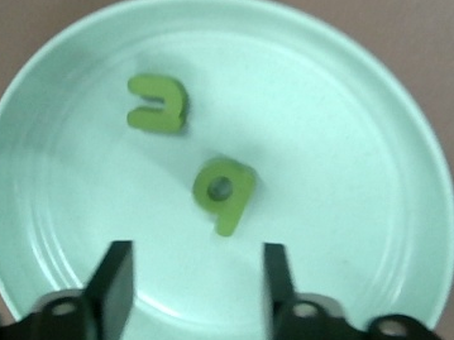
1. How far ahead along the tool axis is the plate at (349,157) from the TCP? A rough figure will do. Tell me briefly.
2 inches.
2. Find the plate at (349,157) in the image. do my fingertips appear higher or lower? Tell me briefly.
The fingertips are lower in the image.
